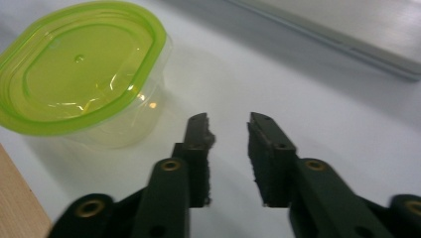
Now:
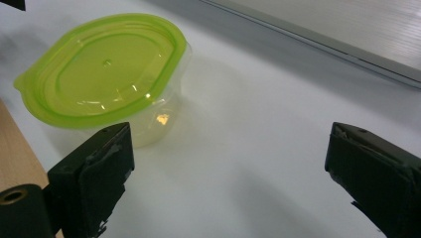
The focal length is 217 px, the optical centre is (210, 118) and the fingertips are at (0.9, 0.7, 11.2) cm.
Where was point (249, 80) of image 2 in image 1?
[236, 72]
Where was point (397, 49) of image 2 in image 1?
[392, 37]
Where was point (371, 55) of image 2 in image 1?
[365, 44]
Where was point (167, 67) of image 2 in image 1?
[146, 61]
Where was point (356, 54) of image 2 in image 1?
[350, 43]
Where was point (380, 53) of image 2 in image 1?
[375, 41]
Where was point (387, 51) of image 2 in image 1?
[382, 39]
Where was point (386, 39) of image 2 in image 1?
[381, 26]
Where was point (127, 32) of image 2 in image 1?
[101, 22]
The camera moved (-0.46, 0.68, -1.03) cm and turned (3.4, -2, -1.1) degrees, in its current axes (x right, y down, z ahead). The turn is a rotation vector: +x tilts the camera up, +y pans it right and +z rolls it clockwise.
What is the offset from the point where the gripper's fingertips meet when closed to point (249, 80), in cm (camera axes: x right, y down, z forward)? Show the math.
Same point in image 1: (236, 72)
Lens distortion: small
Corrected for the turn = (236, 72) rotated by (-3.4, 2, 1.1) degrees = (244, 86)
Shift in y = 86 - 80 = 6 px, too small to triangulate
Depth by eye: about 20.1 cm
Right of the camera = (x - centre x) * depth / focal length = (249 - 210) * 20.1 / 217 = 3.6 cm
Down from the camera = (y - centre y) * depth / focal length = (80 - 118) * 20.1 / 217 = -3.5 cm
From the fingertips = (right, down, depth) - fingertips = (3.6, -3.5, 20.1) - (0.9, 0.7, 11.2) = (2.7, -4.2, 8.9) cm
Between the fingers? no
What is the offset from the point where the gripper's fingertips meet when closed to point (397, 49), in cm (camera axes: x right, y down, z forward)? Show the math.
Same point in image 1: (392, 37)
Lens distortion: small
Corrected for the turn = (392, 37) rotated by (-3.4, 2, 1.1) degrees = (403, 53)
Shift in x = 403 - 397 = 6 px, too small to triangulate
Depth by eye: about 18.1 cm
Right of the camera: about 15.8 cm
Down from the camera: about -5.9 cm
From the fingertips = (right, down, depth) - fingertips = (15.8, -5.9, 18.1) - (0.9, 0.7, 11.2) = (14.9, -6.6, 6.9) cm
Between the fingers? no
